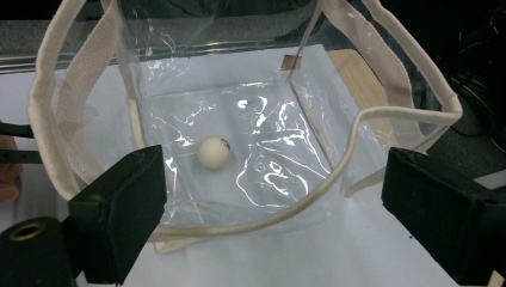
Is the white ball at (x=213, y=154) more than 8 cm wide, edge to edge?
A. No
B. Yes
A
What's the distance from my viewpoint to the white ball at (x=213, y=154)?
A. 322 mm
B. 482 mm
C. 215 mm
A
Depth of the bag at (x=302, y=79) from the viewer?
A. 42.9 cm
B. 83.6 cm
A
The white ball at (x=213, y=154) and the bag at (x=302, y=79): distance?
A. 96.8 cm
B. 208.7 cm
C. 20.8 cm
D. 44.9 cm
C
